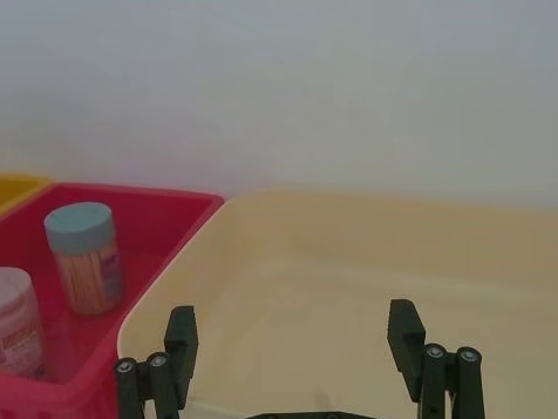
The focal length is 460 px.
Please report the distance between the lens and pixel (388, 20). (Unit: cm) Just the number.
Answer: 34.5
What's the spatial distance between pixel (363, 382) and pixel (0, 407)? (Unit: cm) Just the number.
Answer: 21.3
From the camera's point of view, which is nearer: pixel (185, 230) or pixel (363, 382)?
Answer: pixel (363, 382)
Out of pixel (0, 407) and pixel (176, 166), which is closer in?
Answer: pixel (0, 407)
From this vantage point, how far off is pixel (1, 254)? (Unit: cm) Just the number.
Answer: 37.3
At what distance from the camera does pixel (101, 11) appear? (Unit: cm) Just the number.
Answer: 40.1
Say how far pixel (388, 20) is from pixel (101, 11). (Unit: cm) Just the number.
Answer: 24.6
